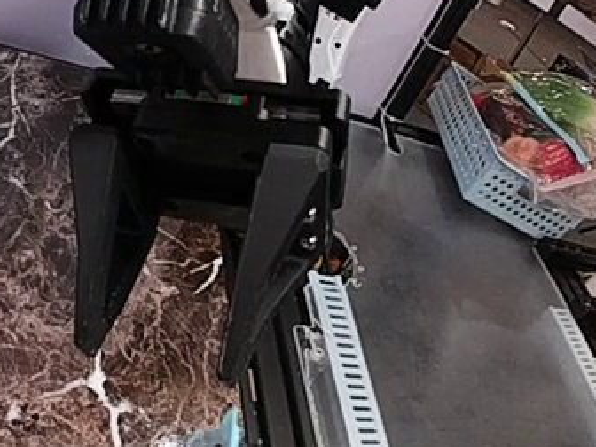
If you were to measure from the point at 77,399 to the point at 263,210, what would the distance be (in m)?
0.271

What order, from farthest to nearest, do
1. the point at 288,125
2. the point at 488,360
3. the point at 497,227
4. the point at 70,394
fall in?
the point at 497,227, the point at 488,360, the point at 70,394, the point at 288,125

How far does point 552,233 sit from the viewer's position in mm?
852

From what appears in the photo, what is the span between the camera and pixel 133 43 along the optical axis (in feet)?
0.466

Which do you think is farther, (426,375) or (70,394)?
(426,375)

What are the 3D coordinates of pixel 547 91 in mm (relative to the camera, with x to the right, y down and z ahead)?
(381, -188, 856)

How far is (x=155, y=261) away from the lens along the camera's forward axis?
0.516 metres

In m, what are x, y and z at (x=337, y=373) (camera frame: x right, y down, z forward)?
(0.036, 0.130, 0.520)

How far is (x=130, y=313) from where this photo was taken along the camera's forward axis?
465 millimetres

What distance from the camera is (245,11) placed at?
0.174 metres

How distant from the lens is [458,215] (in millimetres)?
823

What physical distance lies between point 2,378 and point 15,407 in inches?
0.90

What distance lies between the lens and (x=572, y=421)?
0.615 m

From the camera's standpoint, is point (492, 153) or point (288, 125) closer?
point (288, 125)

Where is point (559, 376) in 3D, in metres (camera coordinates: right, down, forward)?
(0.309, 0.185, 0.663)

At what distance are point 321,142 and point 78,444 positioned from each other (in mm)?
283

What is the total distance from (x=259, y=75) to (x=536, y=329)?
2.026 feet

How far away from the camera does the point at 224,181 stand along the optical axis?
238 mm

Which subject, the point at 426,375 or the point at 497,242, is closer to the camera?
the point at 426,375

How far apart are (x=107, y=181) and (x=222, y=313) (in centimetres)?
32.4

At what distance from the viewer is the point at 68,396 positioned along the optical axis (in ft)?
1.273

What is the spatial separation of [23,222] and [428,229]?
1.597ft

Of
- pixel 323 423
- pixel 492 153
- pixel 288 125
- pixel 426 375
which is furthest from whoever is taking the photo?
pixel 492 153
